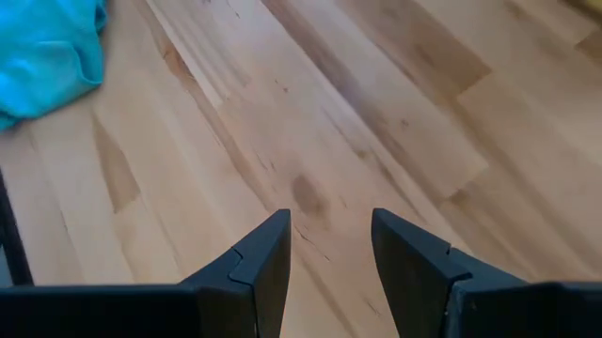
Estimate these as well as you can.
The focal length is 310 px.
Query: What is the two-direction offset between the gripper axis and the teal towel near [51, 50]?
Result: left by 26.7 cm, up by 6.2 cm
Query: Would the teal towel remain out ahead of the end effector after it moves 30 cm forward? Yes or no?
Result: no
